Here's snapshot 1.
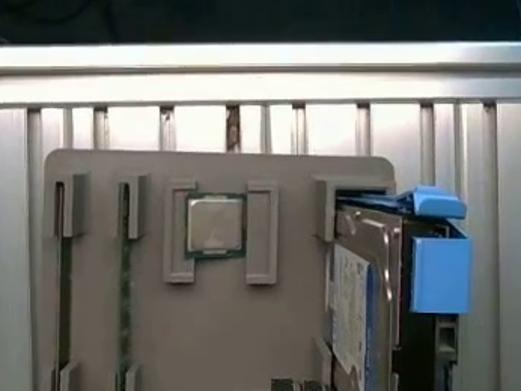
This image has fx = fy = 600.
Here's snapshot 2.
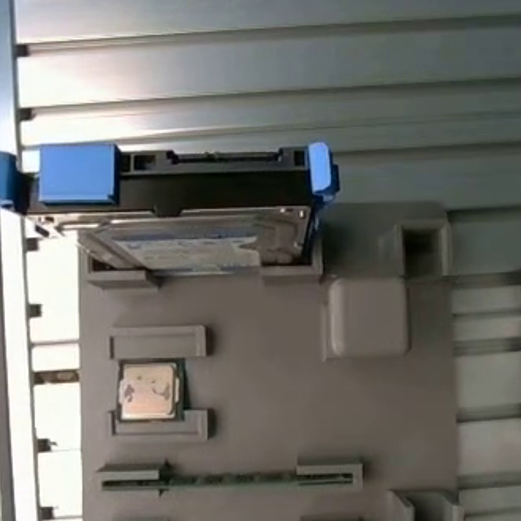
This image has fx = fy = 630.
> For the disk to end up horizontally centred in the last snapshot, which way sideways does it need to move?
Right.
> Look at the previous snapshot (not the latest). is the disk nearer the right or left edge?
Right.
